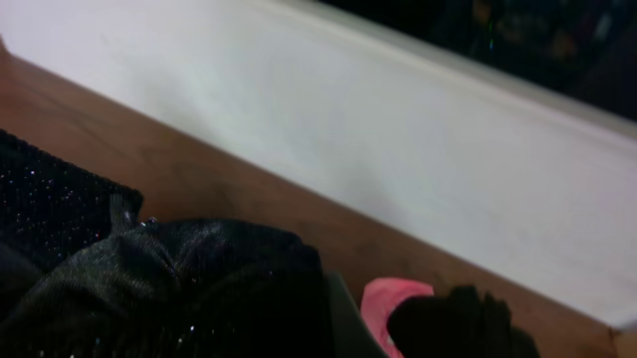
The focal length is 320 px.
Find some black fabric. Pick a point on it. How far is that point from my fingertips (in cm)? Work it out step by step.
Where the fingertips would meet: at (314, 295), depth: about 9.5 cm
Black fabric: at (454, 326), depth: about 51.8 cm
Forward = object depth - fingertip depth = 51.8 - 9.5 = 42.3 cm
Right of the fingertips: about 22.5 cm
Down from the fingertips: about 20.7 cm
Distance = sqrt(forward^2 + right^2 + down^2) = sqrt(42.3^2 + 22.5^2 + 20.7^2) = 52.2 cm
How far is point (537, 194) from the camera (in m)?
0.568
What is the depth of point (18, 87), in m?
0.779
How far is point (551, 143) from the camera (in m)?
0.507
